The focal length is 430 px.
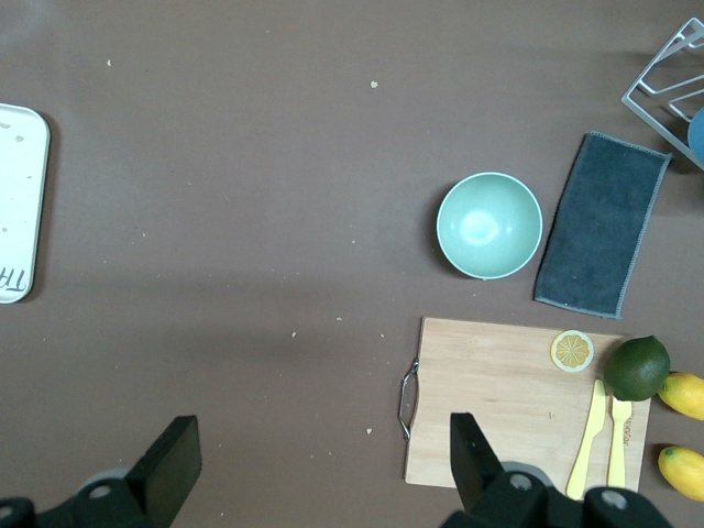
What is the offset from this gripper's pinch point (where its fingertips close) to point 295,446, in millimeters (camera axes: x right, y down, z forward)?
(-72, 194, 432)

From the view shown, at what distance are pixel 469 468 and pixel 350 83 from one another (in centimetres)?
53.8

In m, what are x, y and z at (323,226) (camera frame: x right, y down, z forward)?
(-0.041, -0.054, 0.578)

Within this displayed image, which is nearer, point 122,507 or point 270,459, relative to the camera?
point 122,507

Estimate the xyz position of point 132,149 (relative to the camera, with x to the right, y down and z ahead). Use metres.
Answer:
(-0.300, -0.158, 0.571)

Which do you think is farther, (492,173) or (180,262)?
(180,262)

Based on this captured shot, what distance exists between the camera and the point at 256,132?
0.57m

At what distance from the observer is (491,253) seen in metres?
0.56

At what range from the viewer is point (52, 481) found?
59.9cm

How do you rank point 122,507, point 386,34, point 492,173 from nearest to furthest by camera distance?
point 122,507 < point 492,173 < point 386,34

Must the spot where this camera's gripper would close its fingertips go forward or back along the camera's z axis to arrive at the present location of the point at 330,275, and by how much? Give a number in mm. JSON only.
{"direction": "forward", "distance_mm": 418}

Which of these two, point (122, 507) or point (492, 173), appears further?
point (492, 173)

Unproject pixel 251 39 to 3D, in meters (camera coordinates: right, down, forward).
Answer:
(-0.137, -0.302, 0.562)

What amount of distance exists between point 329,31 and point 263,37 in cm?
8.8

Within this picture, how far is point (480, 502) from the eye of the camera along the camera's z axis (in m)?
0.10

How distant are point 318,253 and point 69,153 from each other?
1.192ft

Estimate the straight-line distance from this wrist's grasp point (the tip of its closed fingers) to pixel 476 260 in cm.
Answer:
43.6

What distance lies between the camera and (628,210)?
1.874 ft

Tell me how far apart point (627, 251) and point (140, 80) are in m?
0.70

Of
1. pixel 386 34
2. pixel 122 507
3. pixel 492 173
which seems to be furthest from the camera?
pixel 386 34

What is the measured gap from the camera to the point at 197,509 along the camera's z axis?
0.60 m

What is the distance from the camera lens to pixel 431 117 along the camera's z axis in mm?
569

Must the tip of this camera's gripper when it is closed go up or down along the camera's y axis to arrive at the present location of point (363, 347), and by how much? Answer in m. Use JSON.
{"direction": "down", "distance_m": 0.052}

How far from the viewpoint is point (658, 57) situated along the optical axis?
21.83 inches

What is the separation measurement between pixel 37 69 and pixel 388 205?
1.653 ft

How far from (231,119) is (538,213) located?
16.43 inches

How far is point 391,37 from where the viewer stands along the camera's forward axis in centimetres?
56.2
